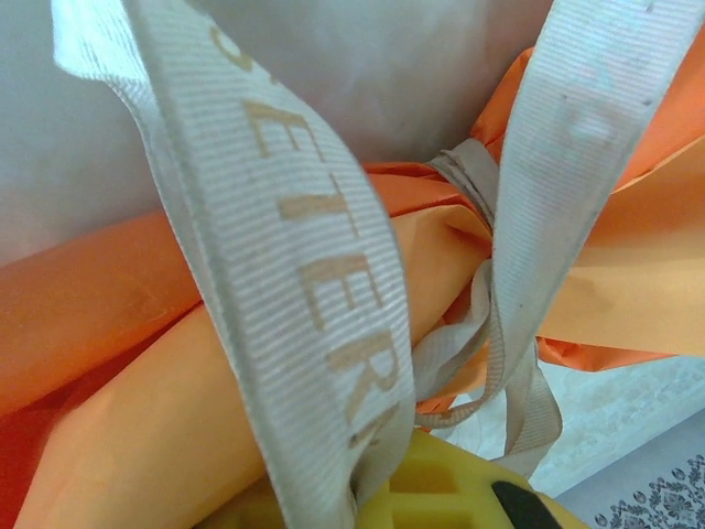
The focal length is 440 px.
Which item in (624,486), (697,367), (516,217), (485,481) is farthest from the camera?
(624,486)

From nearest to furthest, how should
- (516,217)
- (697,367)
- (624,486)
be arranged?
1. (516,217)
2. (697,367)
3. (624,486)

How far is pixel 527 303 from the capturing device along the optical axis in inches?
3.34

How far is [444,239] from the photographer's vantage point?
89mm

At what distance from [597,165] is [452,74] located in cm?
5.0

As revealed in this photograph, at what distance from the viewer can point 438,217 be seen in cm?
8.8

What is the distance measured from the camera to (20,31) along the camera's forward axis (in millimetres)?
73

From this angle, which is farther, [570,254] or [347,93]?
[347,93]

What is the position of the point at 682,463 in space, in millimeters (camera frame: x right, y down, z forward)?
(451, 261, 573)

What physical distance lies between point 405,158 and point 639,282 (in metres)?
0.065

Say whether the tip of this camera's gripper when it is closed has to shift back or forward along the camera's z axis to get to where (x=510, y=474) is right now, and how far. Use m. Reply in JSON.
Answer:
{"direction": "back", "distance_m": 0.029}

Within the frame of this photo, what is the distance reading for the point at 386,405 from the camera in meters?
0.062

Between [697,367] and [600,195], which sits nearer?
[600,195]

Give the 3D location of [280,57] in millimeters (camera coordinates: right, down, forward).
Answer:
(-14, -45, 92)

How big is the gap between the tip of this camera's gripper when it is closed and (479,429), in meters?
0.225

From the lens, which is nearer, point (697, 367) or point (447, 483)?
point (447, 483)

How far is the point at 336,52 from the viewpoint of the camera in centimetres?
9.6

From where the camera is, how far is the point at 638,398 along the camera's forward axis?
1.321 feet

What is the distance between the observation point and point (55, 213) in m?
0.095

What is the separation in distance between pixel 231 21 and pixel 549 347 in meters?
0.113

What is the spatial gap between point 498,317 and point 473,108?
0.063m

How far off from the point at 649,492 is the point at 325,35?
2.348ft

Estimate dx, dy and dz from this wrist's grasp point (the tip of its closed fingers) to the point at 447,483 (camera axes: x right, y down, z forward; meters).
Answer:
(0.014, -0.003, -0.031)

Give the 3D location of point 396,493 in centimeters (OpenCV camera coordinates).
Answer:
(0.7, 3.1, 6.0)

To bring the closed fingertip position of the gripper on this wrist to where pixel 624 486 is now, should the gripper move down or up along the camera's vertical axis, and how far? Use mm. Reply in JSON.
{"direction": "down", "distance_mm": 261}

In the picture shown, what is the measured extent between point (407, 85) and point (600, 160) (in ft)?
0.168

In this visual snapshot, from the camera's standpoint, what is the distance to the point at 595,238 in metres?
0.102
